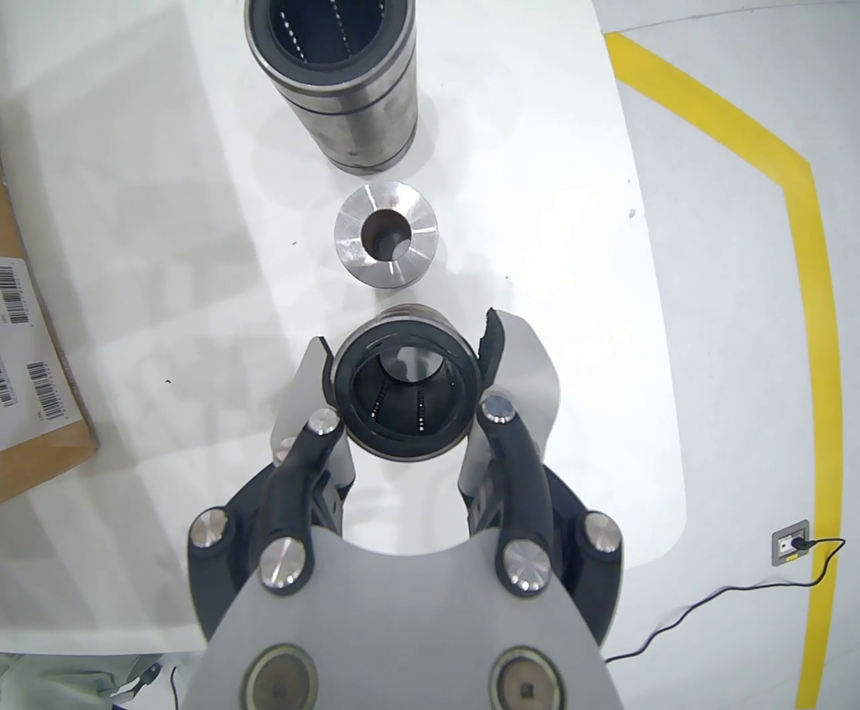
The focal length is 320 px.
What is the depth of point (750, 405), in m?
0.748
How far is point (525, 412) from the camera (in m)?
0.088
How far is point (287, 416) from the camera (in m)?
0.096
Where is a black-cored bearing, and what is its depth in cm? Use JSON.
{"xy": [395, 415], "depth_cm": 11.1}
